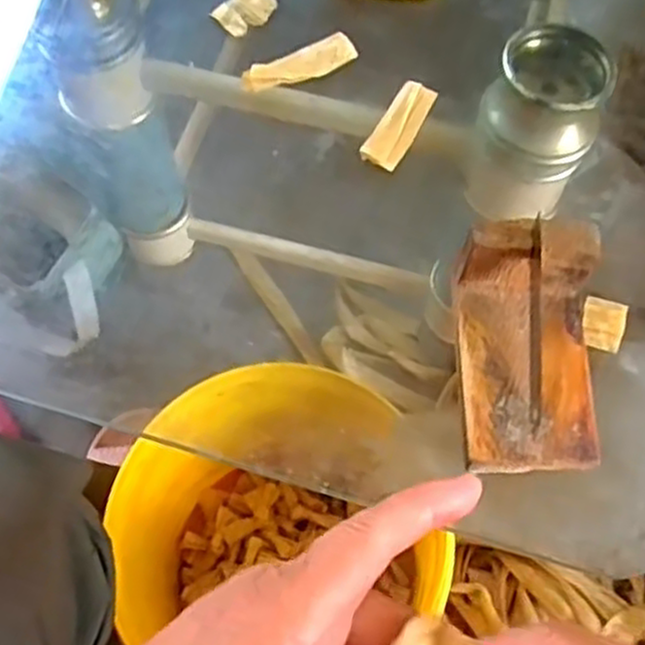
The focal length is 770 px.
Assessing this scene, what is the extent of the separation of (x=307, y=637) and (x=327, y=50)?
35.8 centimetres

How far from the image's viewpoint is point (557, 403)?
36.2 cm

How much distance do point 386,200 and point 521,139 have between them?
42.4 cm

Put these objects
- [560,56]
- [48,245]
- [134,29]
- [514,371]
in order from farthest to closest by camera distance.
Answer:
[48,245] → [134,29] → [560,56] → [514,371]

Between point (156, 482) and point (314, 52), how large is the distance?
36.8cm

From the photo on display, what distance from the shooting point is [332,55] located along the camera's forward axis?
0.467m

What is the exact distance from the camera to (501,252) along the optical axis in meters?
0.356

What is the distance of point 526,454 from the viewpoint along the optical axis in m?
0.351

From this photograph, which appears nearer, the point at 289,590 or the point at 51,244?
the point at 289,590

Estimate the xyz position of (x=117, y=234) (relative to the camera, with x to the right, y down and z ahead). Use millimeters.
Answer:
(-215, -92, 809)

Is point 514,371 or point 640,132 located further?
point 640,132

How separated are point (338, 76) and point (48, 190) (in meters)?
0.289

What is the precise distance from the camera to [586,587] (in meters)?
0.649

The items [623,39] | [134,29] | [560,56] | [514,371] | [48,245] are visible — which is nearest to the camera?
[514,371]

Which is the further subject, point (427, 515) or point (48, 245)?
point (48, 245)

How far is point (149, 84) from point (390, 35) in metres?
0.224

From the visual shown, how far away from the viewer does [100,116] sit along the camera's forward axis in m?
0.597

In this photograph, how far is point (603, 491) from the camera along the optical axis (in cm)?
36.7

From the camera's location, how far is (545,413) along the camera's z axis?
35.9 cm

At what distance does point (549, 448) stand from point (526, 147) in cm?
22.4

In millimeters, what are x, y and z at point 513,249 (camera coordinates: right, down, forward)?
(88, -34, 354)

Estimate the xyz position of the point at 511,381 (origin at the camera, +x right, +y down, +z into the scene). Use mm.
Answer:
(90, 28, 366)

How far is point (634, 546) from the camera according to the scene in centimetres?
35.3
